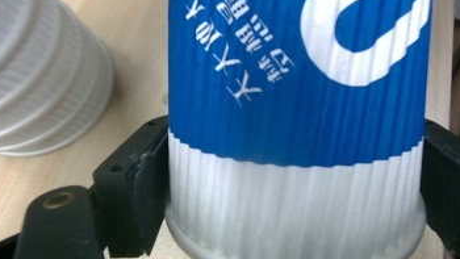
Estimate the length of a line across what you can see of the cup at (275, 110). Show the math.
Actual span ≈ 5.6 cm
Opposite edges: (169, 109), (423, 112)
Apparent span = √((423 - 169)² + (112 - 109)²) = 254 px
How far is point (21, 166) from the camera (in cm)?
14.3
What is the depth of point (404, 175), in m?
0.061
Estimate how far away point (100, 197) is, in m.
0.064
